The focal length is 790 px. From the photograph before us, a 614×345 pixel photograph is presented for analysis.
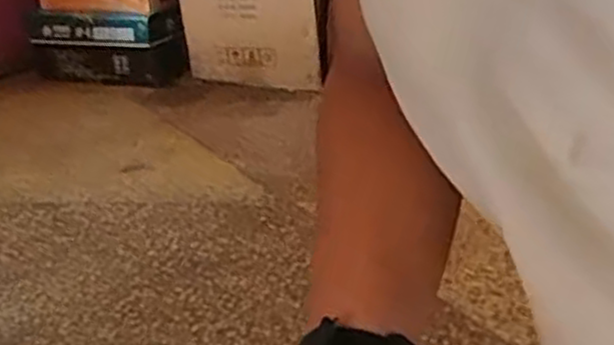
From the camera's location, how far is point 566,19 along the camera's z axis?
0.242 meters

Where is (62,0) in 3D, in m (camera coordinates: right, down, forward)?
(-0.450, -0.317, 1.423)

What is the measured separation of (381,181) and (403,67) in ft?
0.387

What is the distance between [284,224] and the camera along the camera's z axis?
2.911 feet

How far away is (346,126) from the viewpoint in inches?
16.19

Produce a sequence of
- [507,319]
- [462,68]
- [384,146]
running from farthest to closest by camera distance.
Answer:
[507,319] > [384,146] > [462,68]

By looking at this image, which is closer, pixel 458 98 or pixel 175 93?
pixel 458 98

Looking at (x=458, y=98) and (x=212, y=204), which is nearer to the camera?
(x=458, y=98)

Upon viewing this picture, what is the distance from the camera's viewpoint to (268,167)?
1027 mm

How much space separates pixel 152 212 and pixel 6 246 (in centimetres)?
17.2

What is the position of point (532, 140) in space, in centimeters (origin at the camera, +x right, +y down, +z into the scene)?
(7.8, -1.1, 28.0)

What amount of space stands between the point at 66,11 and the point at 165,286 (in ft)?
2.651

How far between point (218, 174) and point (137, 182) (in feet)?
0.351

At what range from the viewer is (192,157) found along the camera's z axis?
1.096 meters

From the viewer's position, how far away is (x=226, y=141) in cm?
114.4

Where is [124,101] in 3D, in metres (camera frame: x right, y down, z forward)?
(-0.305, -0.119, 1.303)

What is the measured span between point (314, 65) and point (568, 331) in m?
0.997

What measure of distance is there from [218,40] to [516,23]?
3.745 ft

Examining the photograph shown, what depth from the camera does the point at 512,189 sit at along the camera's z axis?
30.3 centimetres

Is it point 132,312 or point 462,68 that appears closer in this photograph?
point 462,68

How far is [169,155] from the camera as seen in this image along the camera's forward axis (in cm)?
110.1

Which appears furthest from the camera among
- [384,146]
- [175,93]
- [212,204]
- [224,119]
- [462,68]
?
[175,93]

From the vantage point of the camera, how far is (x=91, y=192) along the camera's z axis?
3.263 ft
